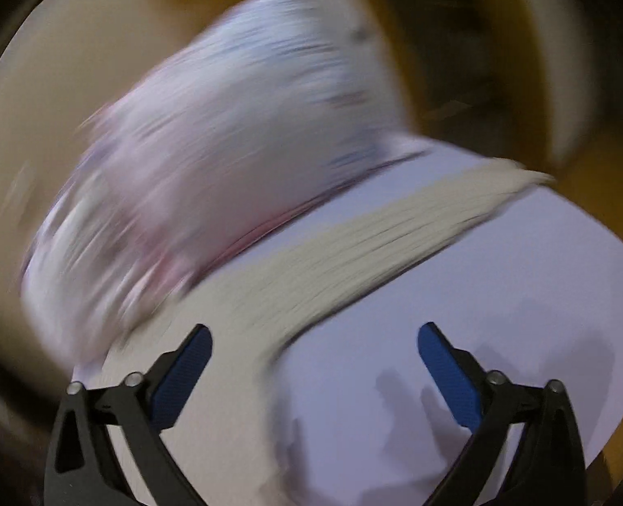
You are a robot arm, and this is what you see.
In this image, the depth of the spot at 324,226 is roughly 37 cm.
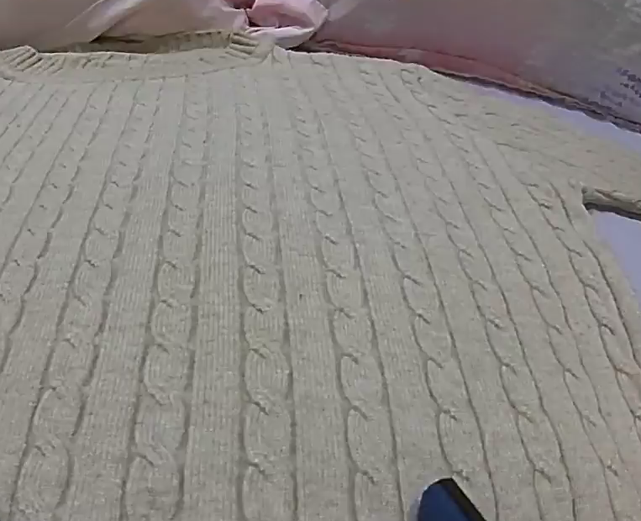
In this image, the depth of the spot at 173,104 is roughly 28 cm.
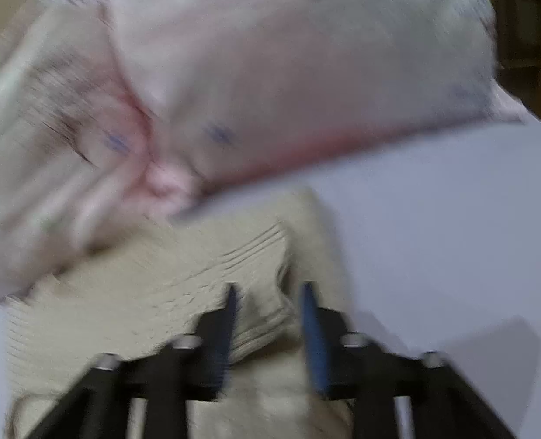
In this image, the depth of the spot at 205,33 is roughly 16 cm.
